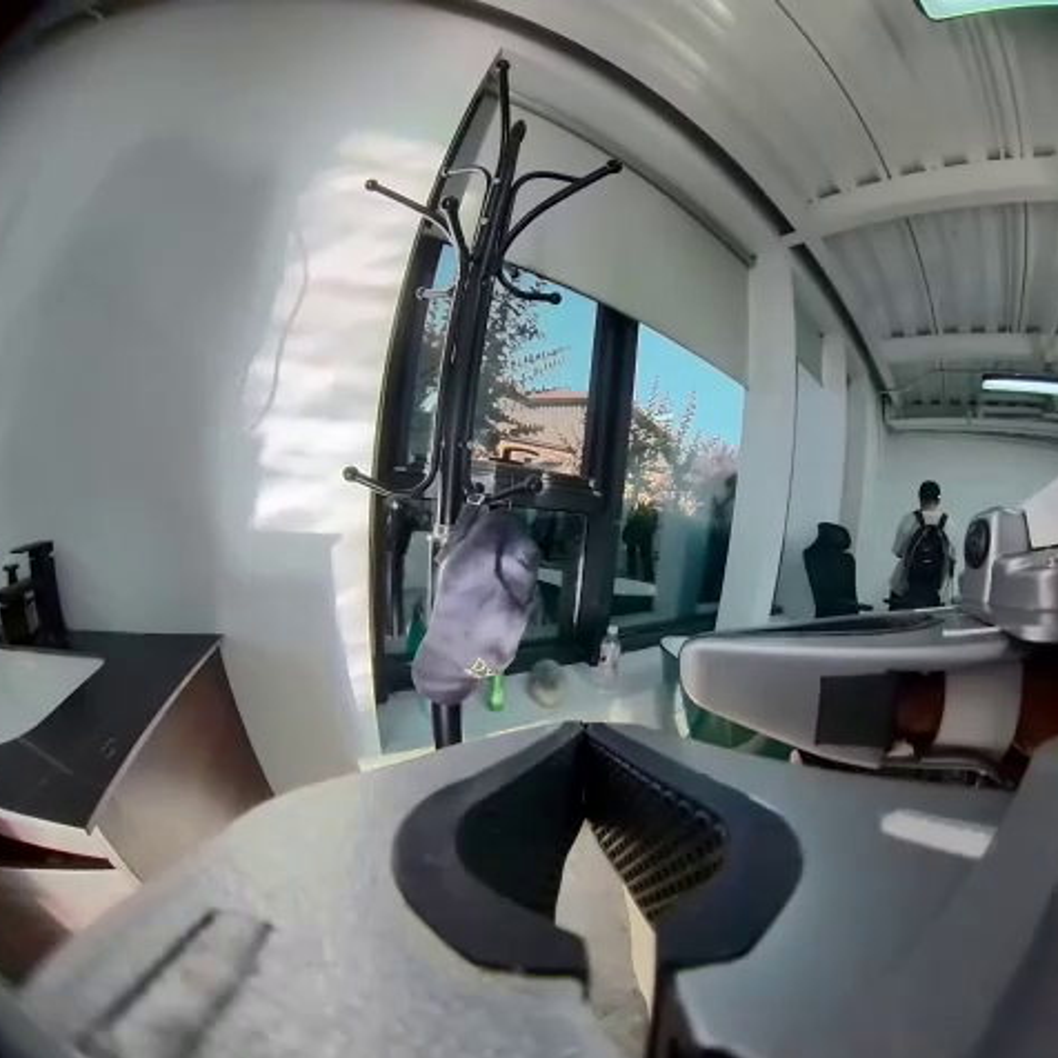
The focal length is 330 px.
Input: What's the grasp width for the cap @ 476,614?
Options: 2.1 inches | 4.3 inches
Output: 4.3 inches
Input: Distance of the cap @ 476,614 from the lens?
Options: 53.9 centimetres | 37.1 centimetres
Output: 37.1 centimetres
